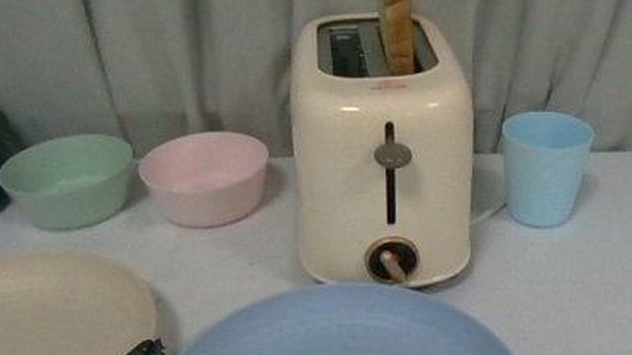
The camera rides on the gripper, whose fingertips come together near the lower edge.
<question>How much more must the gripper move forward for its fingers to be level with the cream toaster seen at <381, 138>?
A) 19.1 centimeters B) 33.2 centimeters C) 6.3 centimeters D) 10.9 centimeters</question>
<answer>B</answer>
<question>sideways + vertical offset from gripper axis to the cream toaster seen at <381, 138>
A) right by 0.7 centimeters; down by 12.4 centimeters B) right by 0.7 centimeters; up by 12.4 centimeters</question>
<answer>A</answer>
